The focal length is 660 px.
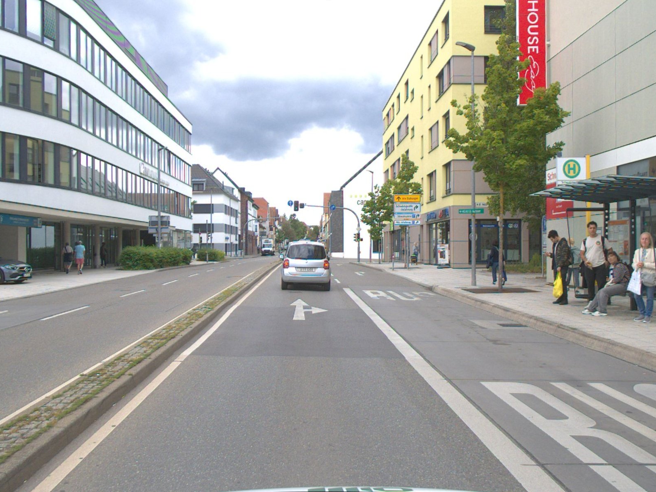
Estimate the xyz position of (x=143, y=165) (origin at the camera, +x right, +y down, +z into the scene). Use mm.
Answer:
(-15207, -6357, 54390)

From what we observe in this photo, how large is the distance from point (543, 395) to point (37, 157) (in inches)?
1552

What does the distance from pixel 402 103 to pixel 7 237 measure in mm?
36334

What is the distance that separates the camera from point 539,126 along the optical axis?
1891 centimetres

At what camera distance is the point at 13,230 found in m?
34.4

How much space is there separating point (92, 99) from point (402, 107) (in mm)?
27469

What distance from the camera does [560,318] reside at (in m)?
12.6

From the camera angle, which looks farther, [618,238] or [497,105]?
[497,105]

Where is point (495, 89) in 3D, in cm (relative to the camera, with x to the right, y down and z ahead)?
(520, -464, 2061)

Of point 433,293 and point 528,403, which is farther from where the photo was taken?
point 433,293

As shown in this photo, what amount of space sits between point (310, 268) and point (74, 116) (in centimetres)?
2694

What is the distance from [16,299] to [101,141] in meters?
25.6

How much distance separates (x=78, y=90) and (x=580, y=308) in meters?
34.7

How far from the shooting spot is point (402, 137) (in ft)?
198

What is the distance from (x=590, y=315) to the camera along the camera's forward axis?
1300cm

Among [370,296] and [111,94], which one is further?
[111,94]

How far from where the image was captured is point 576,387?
7310mm

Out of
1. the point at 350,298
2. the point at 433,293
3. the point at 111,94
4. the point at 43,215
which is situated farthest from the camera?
the point at 111,94

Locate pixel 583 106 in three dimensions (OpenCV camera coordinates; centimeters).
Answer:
(799, -414, 2069)

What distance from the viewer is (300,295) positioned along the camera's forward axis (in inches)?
780

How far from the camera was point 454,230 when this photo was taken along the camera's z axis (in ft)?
127

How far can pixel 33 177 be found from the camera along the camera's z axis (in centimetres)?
3591

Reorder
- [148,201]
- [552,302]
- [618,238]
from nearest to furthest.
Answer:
[618,238] < [552,302] < [148,201]
